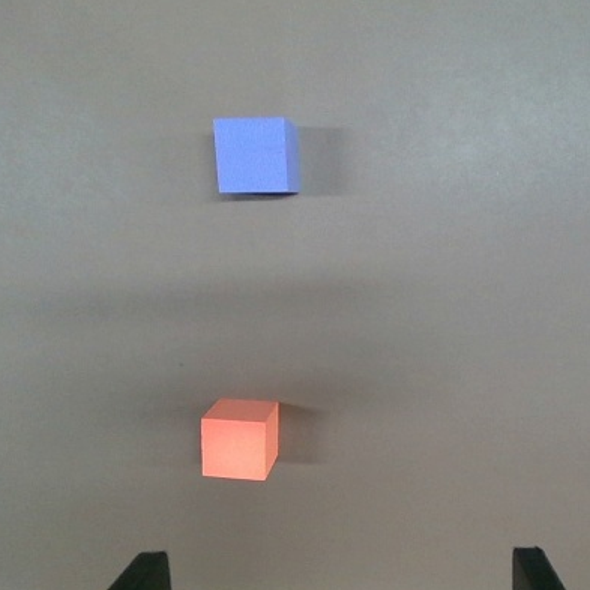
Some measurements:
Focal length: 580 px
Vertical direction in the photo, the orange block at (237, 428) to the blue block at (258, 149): up.
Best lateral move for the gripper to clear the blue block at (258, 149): right.
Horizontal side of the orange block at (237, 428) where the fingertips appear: right
